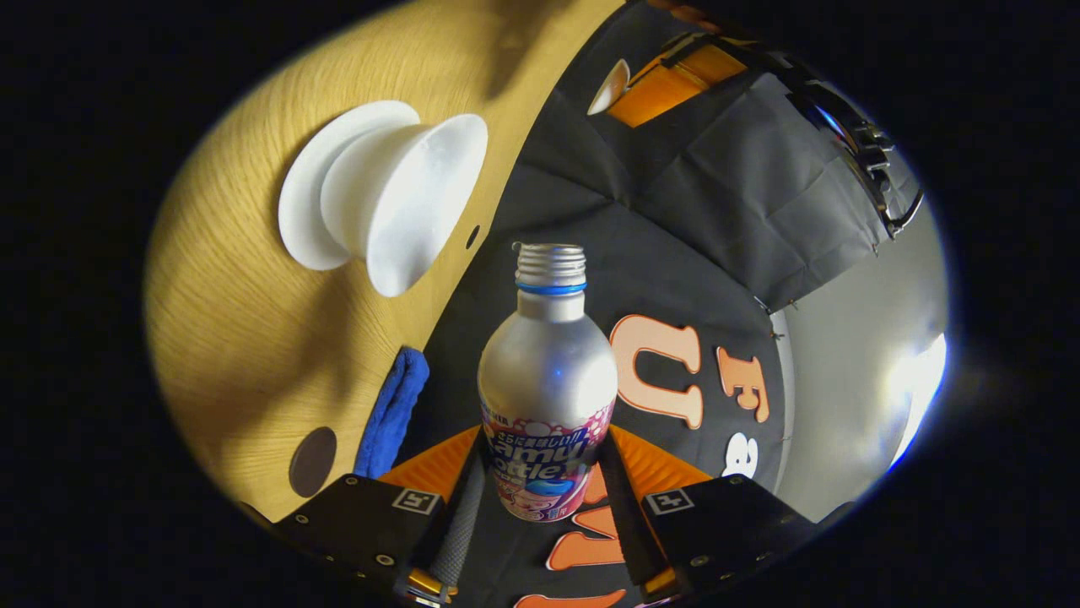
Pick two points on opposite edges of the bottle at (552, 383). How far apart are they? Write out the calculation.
Physical size ≈ 5.6 cm
Endpoints: (477, 383), (617, 383)
Size in the image = 617 - 477 = 140 px
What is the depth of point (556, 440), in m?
0.095
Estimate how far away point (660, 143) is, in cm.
66.4
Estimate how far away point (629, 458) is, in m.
0.099
